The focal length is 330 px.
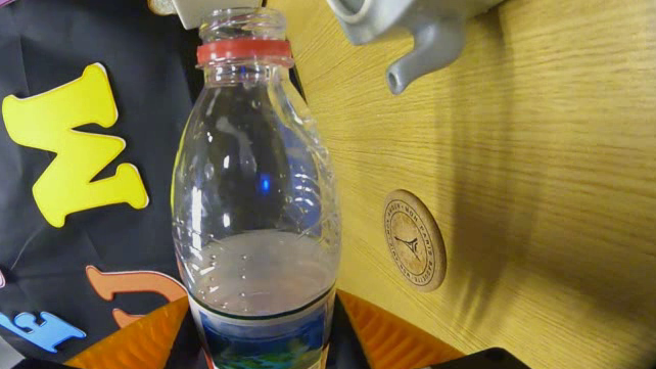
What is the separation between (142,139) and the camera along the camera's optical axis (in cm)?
52.8

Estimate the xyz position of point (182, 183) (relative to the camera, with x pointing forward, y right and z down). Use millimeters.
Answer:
(89, -42, 0)

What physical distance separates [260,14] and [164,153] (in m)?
0.540

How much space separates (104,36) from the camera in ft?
1.466

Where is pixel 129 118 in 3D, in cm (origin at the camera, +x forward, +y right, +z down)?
(50.8, -36.2, -13.7)

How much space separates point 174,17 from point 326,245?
606 millimetres

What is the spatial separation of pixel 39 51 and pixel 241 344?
0.720 metres

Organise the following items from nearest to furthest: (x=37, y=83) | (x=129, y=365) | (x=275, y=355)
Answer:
(x=129, y=365), (x=275, y=355), (x=37, y=83)

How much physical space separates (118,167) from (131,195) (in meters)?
0.070

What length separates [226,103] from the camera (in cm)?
8.7

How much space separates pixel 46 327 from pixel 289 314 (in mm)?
1071

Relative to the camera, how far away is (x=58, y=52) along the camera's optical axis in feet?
1.389

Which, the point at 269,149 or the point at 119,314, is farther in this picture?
the point at 119,314

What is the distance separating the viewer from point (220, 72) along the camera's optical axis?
8.8 cm

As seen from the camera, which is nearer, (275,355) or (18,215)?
(275,355)

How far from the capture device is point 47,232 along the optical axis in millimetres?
536

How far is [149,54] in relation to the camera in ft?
1.592

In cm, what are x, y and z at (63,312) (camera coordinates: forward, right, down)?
(60.7, -68.7, 42.3)

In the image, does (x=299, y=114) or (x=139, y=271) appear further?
(x=139, y=271)

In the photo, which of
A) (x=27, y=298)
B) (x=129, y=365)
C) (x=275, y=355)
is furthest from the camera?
(x=27, y=298)

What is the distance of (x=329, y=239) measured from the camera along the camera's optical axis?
0.102 metres

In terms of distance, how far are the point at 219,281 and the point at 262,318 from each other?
0.019 meters

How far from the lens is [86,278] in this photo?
594 mm
